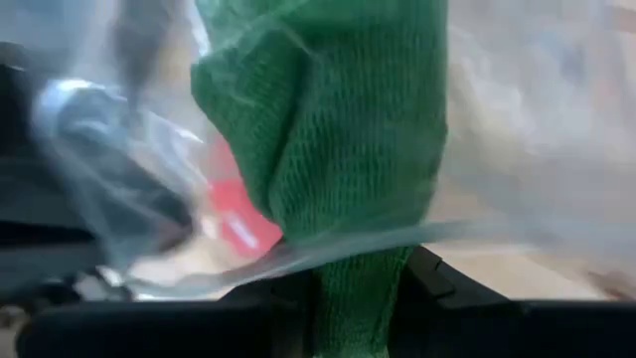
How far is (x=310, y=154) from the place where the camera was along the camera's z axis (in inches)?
2.72

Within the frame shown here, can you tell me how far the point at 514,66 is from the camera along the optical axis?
0.195 meters

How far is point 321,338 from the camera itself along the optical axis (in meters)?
0.078

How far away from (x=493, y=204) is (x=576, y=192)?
1.66 inches

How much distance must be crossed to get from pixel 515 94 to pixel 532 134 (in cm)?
2.6

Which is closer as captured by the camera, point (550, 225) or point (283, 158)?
point (283, 158)

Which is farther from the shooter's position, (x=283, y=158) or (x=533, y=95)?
(x=533, y=95)

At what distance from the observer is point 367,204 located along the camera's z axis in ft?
0.229

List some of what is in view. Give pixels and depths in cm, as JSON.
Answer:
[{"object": "bandage", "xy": [338, 149], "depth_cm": 6.8}]

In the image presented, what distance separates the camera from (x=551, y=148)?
185 millimetres

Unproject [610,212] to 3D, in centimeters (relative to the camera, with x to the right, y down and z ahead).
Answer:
(15.7, 1.9, 17.1)

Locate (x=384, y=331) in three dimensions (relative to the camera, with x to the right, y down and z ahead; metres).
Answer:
(0.017, 0.038, 0.080)

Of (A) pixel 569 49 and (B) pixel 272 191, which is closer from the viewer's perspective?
(B) pixel 272 191

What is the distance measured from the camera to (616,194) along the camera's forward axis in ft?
0.559

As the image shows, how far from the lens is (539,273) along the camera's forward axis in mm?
186

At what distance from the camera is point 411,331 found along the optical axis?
0.237 ft

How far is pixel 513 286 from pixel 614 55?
0.140 meters

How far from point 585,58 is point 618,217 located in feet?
0.291
